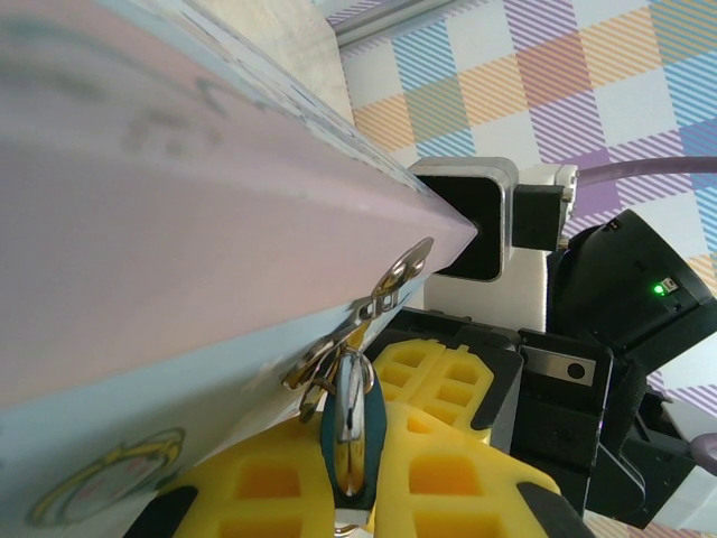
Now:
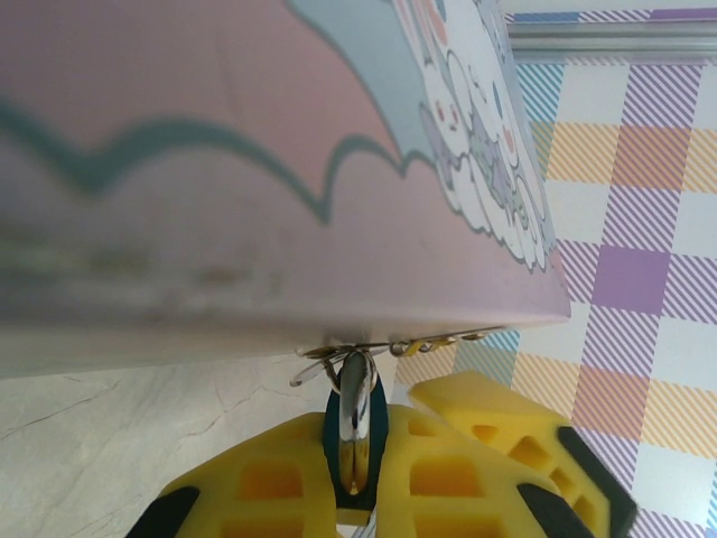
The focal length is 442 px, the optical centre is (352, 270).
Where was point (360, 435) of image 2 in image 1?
moved
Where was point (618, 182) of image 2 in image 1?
[535, 103]
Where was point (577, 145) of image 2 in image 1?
[485, 85]
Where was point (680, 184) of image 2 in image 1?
[589, 83]
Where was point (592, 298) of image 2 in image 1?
hidden
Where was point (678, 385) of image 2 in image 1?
hidden
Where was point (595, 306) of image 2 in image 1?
hidden
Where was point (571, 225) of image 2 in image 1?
[510, 159]
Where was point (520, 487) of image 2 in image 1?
on the gripper
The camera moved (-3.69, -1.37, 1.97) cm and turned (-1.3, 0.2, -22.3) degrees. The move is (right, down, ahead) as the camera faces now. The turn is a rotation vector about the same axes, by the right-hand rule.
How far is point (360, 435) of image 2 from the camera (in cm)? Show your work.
Same point in image 1: it moved, so can't triangulate
Depth: about 7.3 cm
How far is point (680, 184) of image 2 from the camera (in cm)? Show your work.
Same point in image 1: (589, 83)
Lens distortion: small
Without the rotation = (589, 83) rotated by (1.3, -0.2, 22.3) degrees = (644, 176)
Disparity in x = 644 - 680 = -36 px
Pixels from centre = 644 - 352 = 292 px
Depth = (focal length * move right - pixels from centre * move ahead) / disparity = (442 * (-3.69) - 292 * 1.97) / (-36) = (-1630.98 - 575.24) / (-36) = -2206.22 / (-36) = 61.3 cm
